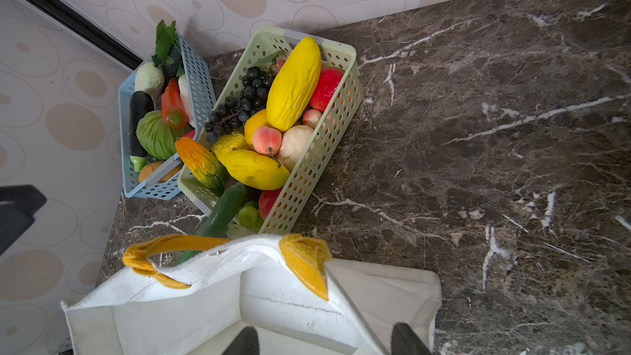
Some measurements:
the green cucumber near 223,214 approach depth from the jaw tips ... 22.8 centimetres
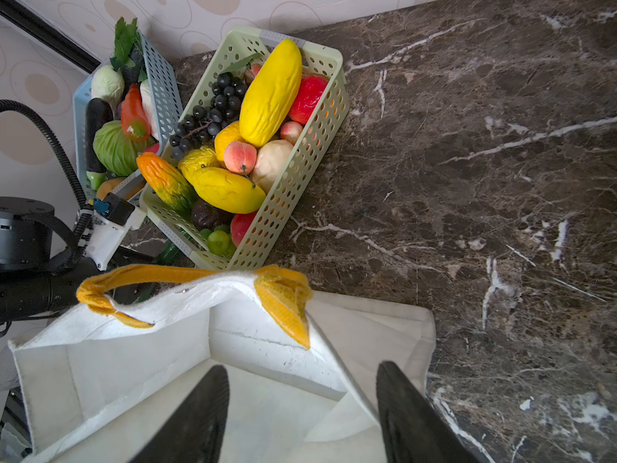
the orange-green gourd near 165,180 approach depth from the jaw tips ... 30.0 centimetres
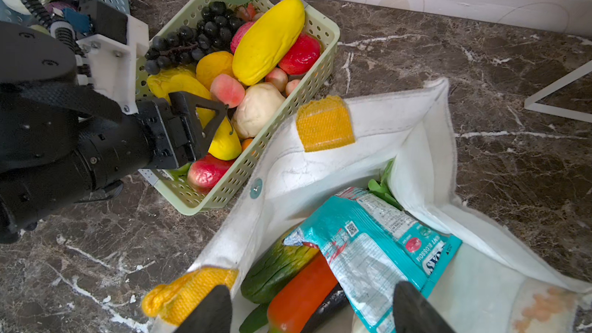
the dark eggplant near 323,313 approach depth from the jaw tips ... 12.2 centimetres
